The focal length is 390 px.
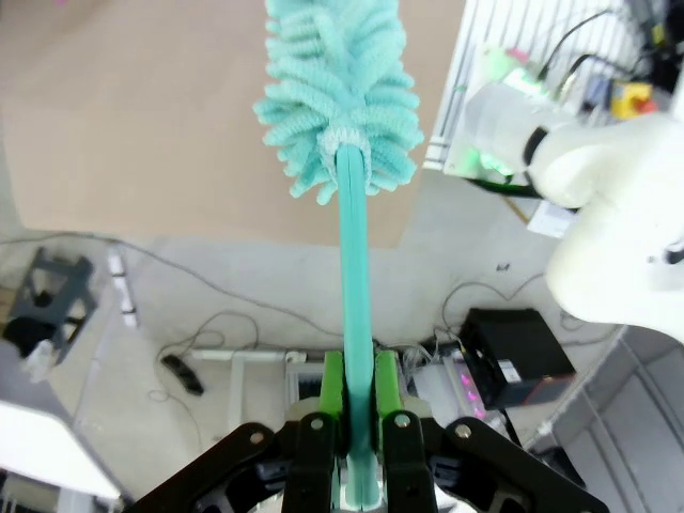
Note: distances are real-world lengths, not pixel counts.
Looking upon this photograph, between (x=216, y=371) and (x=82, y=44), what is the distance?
192.2 centimetres

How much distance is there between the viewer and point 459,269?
1774 millimetres

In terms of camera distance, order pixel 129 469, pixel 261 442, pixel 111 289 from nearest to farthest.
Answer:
pixel 261 442 < pixel 111 289 < pixel 129 469

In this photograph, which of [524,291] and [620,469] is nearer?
[524,291]

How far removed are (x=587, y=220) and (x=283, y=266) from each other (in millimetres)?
1397

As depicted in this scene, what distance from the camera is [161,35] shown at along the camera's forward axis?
34.8 cm

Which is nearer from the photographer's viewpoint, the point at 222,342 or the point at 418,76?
the point at 418,76

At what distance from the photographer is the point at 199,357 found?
1910mm

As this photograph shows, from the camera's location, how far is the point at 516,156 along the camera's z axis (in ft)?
1.593

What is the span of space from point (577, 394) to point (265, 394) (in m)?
2.654

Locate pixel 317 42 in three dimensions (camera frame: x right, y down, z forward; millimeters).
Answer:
(-12, -90, 141)

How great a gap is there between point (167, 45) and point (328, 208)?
0.298m

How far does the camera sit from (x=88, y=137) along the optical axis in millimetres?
400

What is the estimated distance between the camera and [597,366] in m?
2.666

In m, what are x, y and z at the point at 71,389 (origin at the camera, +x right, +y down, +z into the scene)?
(-1.827, 0.833, 1.997)

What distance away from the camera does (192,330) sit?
179.4cm

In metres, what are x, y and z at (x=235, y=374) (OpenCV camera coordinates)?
(-0.551, 0.545, 1.792)

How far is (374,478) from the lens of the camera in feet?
0.390

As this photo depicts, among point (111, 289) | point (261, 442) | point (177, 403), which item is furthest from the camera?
point (177, 403)

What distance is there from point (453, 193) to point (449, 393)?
42.09 inches

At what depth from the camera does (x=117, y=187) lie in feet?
1.478

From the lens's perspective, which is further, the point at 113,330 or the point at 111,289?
the point at 113,330

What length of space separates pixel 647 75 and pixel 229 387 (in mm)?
2295
